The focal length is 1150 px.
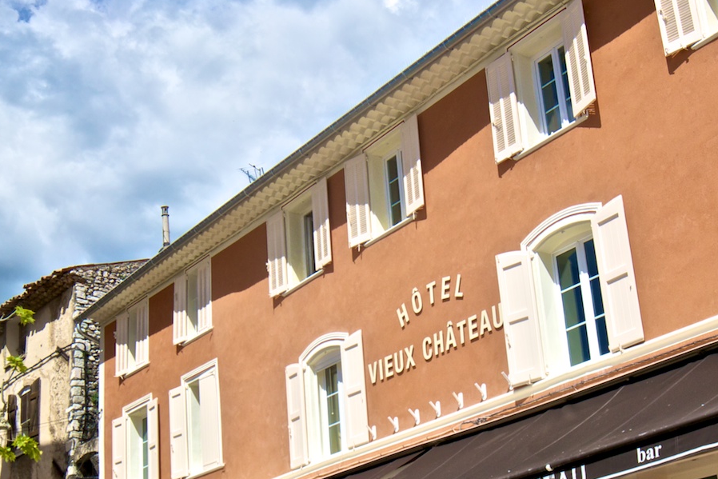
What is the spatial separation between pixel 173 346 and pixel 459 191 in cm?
758

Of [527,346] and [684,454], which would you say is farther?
[527,346]

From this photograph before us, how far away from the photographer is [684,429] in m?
8.12

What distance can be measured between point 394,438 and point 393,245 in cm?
241

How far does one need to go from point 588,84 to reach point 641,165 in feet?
3.96

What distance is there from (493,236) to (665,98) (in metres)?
2.57

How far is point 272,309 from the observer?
16.6 meters

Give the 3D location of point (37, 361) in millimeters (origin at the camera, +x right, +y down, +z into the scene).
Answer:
(-7083, 2706, 24972)

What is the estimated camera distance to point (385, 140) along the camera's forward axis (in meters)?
15.0

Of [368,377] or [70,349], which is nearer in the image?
[368,377]

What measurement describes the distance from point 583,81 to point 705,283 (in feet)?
8.93

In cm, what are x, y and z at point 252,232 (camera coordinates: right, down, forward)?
(-164, -10, 1760)

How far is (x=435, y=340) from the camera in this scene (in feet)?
43.5

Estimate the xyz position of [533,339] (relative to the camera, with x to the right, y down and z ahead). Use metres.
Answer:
(1.80, 1.04, 11.85)

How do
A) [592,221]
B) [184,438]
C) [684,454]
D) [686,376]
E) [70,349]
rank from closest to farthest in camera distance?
[684,454] → [686,376] → [592,221] → [184,438] → [70,349]

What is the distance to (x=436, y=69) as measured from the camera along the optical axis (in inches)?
543

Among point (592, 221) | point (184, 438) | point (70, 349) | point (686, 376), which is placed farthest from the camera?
point (70, 349)

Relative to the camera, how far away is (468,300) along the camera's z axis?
1288 centimetres

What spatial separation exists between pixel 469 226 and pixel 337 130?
2858mm

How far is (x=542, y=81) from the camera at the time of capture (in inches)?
509

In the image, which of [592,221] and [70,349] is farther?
[70,349]

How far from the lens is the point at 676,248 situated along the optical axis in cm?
1051

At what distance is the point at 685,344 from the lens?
1015 centimetres
